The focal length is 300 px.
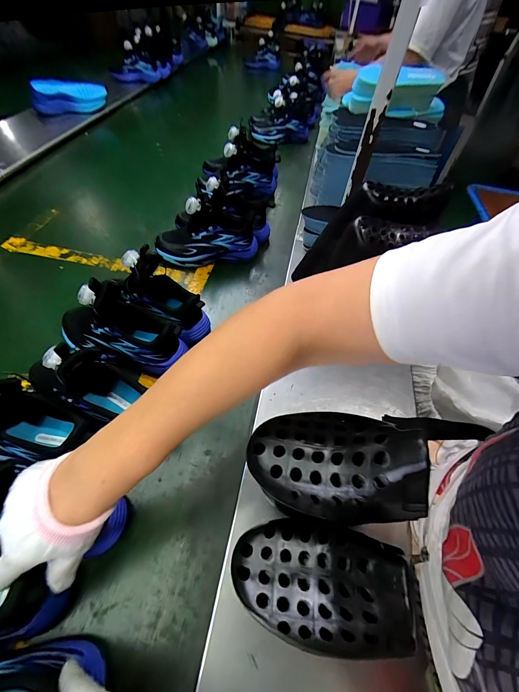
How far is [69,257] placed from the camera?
621mm

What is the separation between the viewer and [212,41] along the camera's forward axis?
1511 millimetres

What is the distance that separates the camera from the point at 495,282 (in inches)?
5.84

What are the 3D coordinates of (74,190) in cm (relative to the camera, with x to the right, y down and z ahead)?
(-61.5, -51.8, 99.0)

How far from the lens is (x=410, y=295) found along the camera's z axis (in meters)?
0.170

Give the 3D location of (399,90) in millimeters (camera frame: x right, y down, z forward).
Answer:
(273, -498, 581)

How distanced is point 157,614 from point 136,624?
2.2 cm

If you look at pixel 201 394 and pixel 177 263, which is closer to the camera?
pixel 201 394

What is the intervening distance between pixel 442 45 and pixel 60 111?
1.253 m

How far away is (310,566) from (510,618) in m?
0.124

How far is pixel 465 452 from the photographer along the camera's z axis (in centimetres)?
38.2

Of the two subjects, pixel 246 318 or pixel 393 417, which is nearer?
pixel 246 318

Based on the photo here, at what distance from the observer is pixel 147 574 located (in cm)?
33.6

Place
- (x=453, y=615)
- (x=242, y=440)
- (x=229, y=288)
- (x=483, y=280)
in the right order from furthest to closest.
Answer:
(x=229, y=288) > (x=242, y=440) > (x=453, y=615) > (x=483, y=280)

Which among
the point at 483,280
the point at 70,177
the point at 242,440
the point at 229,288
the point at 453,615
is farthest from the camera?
the point at 70,177

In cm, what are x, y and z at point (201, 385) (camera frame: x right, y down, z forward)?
(-4.3, 3.0, 22.0)

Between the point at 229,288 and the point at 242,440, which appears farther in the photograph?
the point at 229,288

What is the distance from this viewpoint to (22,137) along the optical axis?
992 mm

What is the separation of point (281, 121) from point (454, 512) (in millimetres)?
1148

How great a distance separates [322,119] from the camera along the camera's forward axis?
836mm

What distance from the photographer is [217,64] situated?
158.1 centimetres

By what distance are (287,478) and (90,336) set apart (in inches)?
15.26

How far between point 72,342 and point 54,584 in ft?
1.055
